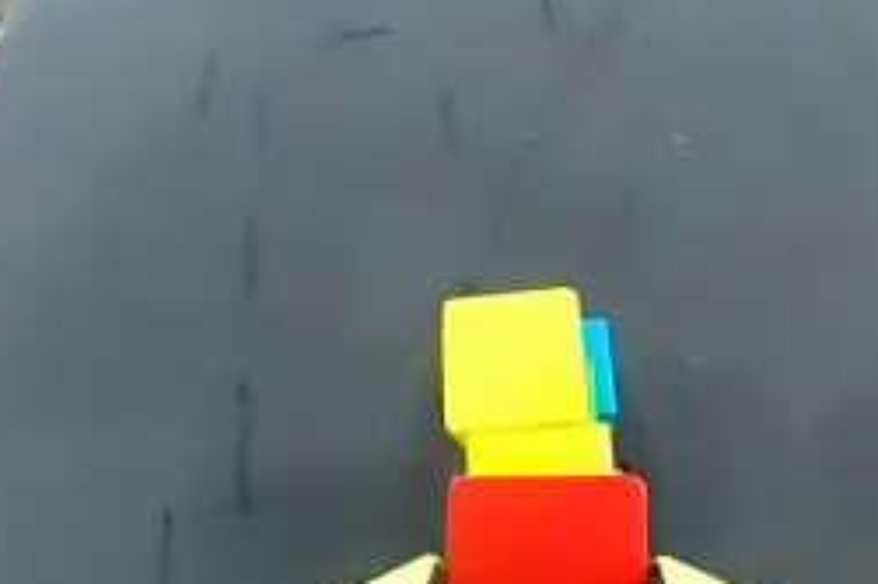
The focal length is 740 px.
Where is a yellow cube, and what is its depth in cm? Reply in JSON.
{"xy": [515, 351], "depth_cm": 15.7}
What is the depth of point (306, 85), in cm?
30.9
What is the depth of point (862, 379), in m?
0.239
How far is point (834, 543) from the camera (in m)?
0.217
